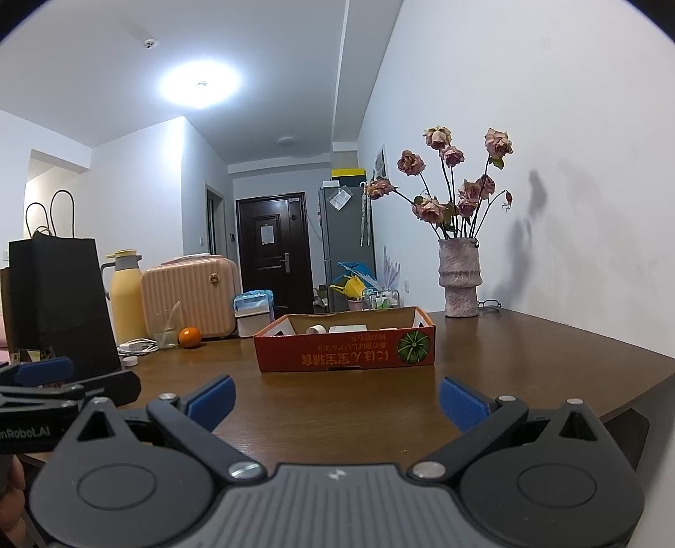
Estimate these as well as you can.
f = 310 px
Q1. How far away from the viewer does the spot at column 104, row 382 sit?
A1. 0.13 metres

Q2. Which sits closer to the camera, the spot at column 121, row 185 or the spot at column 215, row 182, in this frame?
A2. The spot at column 121, row 185

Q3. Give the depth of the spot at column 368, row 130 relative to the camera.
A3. 2.92 metres

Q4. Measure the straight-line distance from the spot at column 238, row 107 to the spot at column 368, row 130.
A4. 1.44 metres

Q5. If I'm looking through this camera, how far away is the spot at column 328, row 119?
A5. 3.41 metres

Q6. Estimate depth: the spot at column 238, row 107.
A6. 2.80 metres

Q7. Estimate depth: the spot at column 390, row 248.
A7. 2.74 metres

